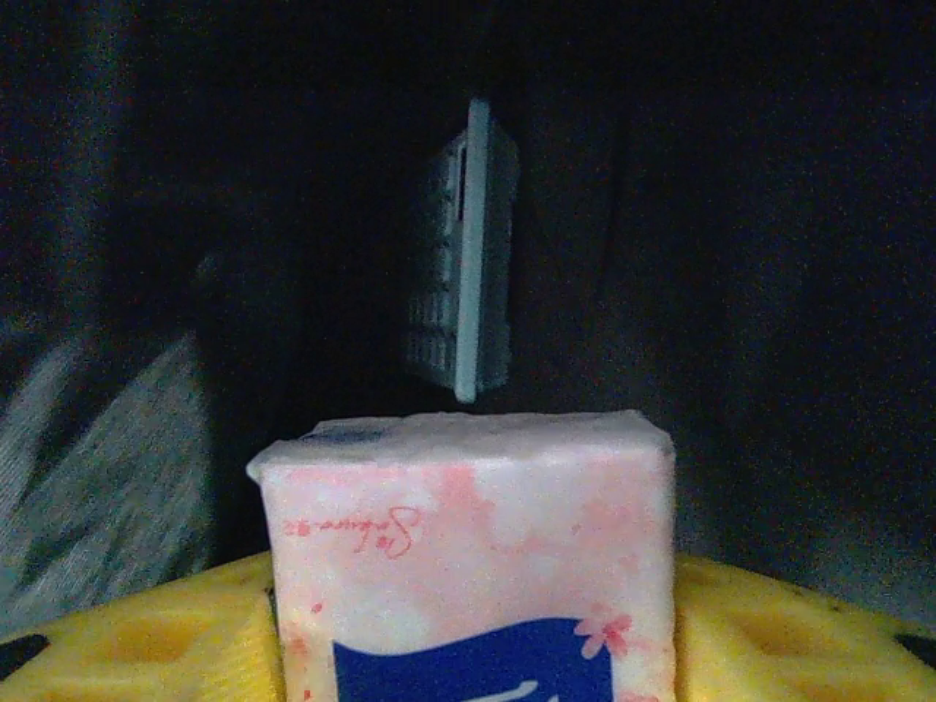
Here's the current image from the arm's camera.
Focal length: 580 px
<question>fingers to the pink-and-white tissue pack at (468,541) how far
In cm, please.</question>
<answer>3.2 centimeters</answer>
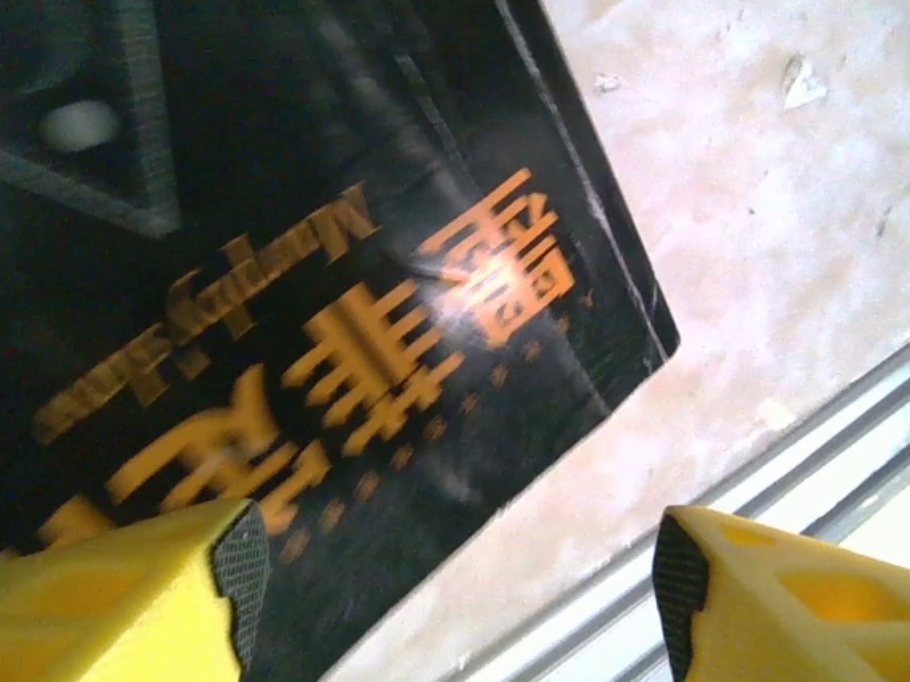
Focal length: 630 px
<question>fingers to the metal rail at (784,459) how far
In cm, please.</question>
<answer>14.7 centimeters</answer>
